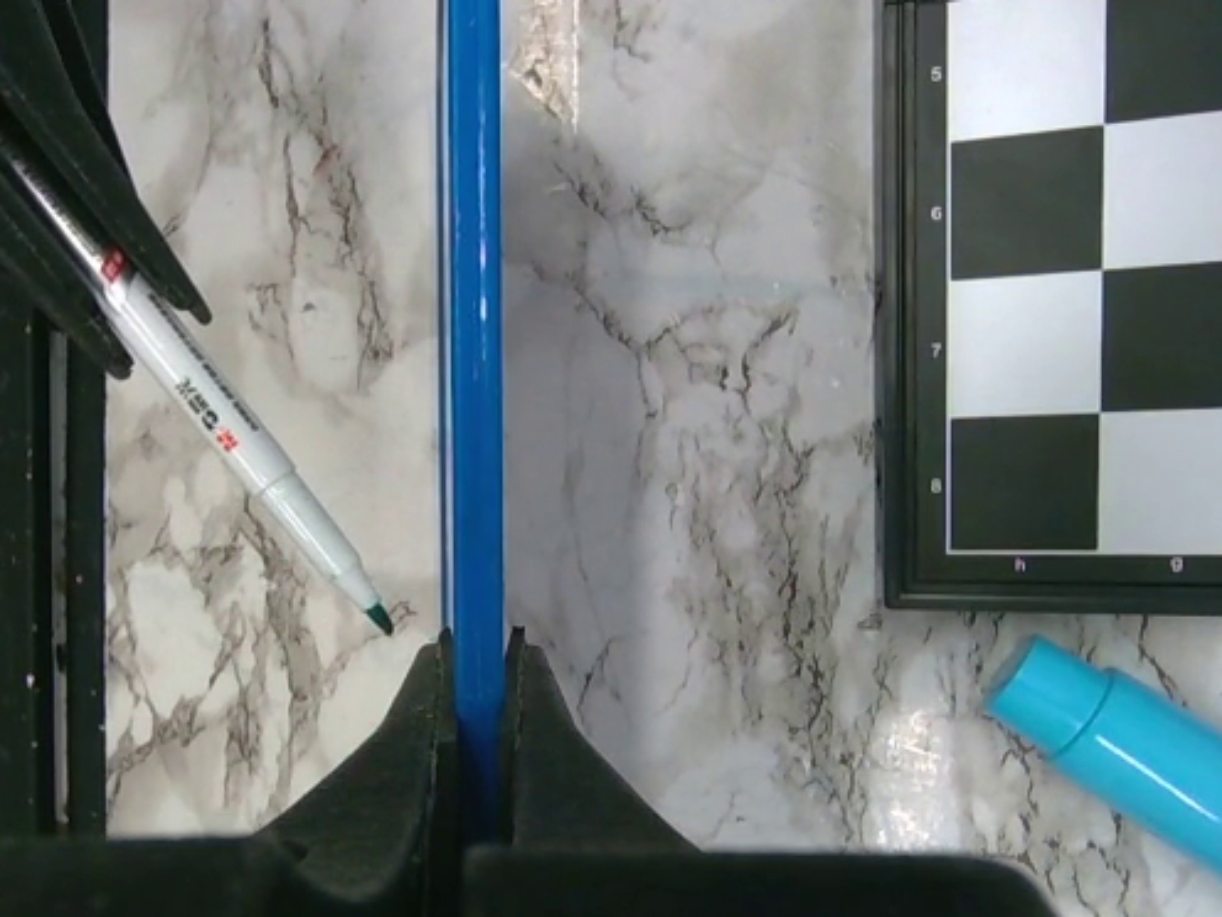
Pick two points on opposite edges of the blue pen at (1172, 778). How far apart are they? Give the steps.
Physical size ≈ 2.9 cm
Edge pixels: (1143, 823), (1207, 726)
Size in the image = √((1207 − 1143)² + (823 − 726)²) = 116 px
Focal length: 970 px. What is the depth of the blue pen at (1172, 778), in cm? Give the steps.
Distance = focal length × physical size ÷ size in the image = 970 × 2.9 ÷ 116 = 24.2 cm
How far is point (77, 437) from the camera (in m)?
0.373
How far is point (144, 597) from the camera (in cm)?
36.3
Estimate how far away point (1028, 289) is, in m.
0.245
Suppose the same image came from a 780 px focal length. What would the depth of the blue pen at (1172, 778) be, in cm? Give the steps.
Distance = focal length × physical size ÷ size in the image = 780 × 2.9 ÷ 116 = 19.5 cm
